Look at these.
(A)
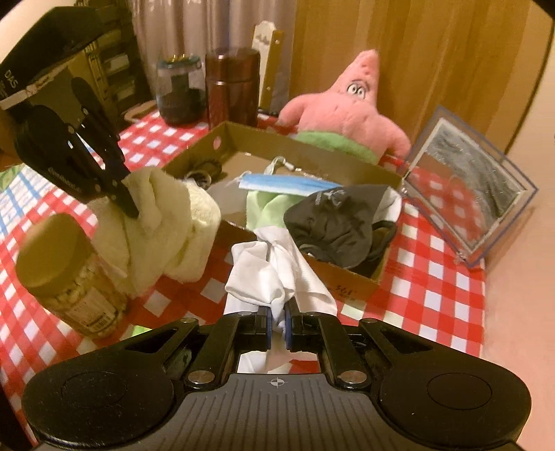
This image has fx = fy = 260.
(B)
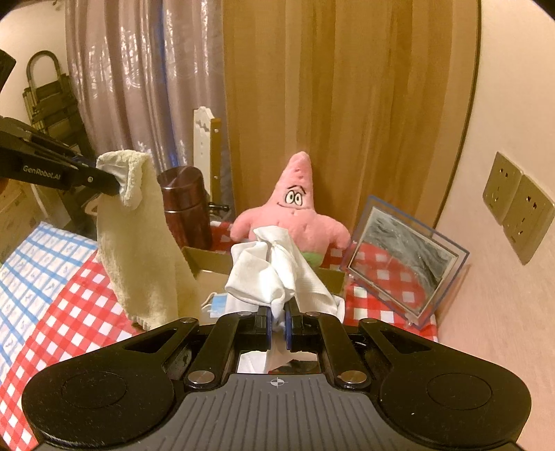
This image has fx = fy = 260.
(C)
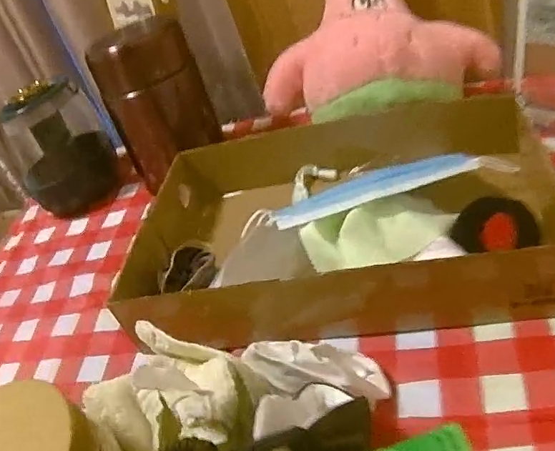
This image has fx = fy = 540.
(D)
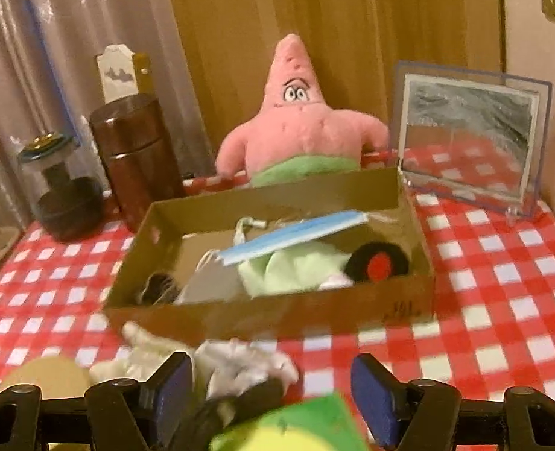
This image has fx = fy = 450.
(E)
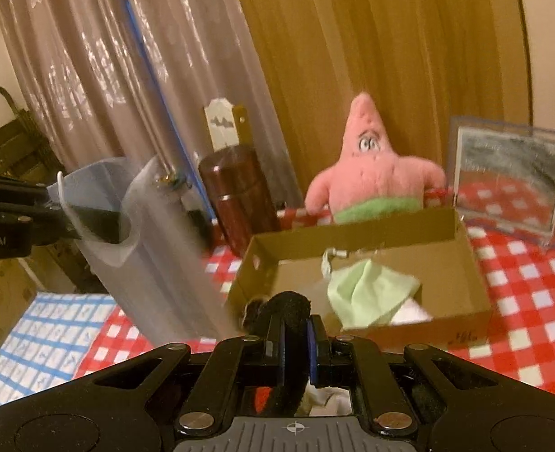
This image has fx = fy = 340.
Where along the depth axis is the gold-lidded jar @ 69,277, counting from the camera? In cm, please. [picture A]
Approximately 17.9 cm.
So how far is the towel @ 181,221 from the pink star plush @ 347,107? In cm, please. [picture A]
Roughly 31.6 cm.
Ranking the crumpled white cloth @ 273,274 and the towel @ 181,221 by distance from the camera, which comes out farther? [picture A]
the towel
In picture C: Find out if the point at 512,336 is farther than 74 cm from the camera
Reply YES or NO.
NO
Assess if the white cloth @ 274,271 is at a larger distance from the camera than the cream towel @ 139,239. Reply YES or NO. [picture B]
NO
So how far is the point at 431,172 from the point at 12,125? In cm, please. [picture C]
I'd say 47.0 cm.
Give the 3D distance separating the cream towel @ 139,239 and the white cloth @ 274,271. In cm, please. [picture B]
roughly 16.4 cm
